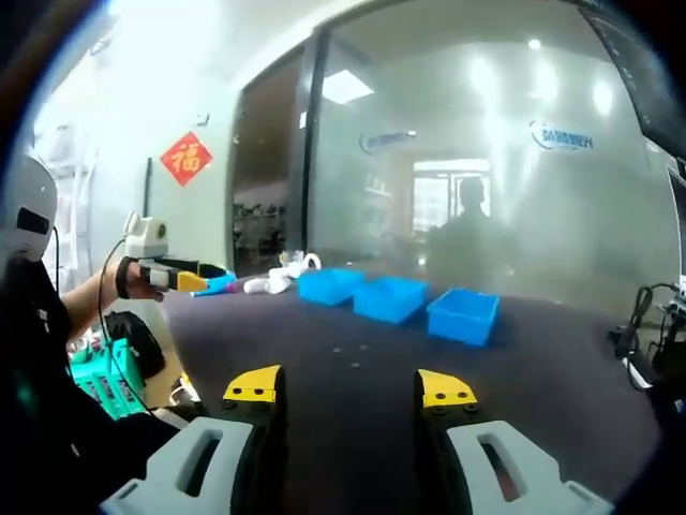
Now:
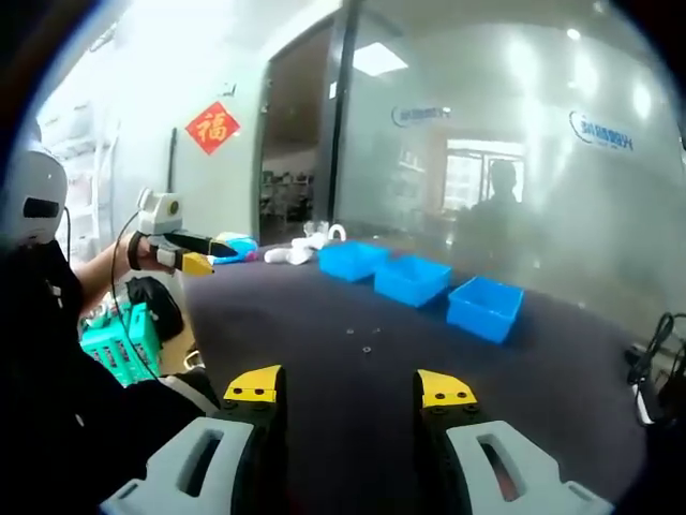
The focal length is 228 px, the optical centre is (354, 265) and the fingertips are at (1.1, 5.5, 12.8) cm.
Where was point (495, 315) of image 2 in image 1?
[474, 321]
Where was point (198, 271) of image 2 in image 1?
[194, 288]
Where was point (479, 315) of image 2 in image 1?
[459, 323]
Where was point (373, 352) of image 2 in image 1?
[361, 367]
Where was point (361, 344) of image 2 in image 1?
[349, 360]
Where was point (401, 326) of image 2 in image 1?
[385, 342]
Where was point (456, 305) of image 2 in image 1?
[435, 315]
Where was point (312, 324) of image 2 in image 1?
[298, 346]
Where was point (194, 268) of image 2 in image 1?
[190, 285]
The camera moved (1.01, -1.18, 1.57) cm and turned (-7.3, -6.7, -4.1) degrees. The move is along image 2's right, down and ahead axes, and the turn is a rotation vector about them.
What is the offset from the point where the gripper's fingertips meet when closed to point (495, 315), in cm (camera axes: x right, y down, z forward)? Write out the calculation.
Same point in image 1: (474, 321)
Lens distortion: noticeable, but triangulation still works here
Corrected for the turn = (474, 321) rotated by (7.3, 6.7, 4.1) degrees = (503, 304)
Shift in y = 304 - 315 = -11 px
Pixels from centre = 304 - 265 = 39 px
Depth = (focal length × move down - pixels from centre × move ahead) / shift = (228 × (-1.18) - 39 × 1.57) / (-11) = (-269.04 - 61.23) / (-11) = -330.27 / (-11) = 30.0 cm
Right of the camera ≈ 22.0 cm
Down from the camera ≈ 7.9 cm
From the fingertips = (right, down, depth) - fingertips = (22.0, 7.9, 30.0) - (1.1, 5.5, 12.8) = (20.9, 2.4, 17.2) cm
Between the fingers? no
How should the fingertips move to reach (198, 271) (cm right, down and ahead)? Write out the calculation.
Same point in image 1: (194, 288)
Lens distortion: too large to triangulate
Depth by eye ≈ 24.7 cm
Right of the camera ≈ -20.4 cm
Down from the camera ≈ 0.9 cm
From the fingertips = (right, down, depth) - fingertips = (-20.4, 0.9, 24.7) - (1.1, 5.5, 12.8) = (-21.5, -4.6, 11.9) cm
Between the fingers? no
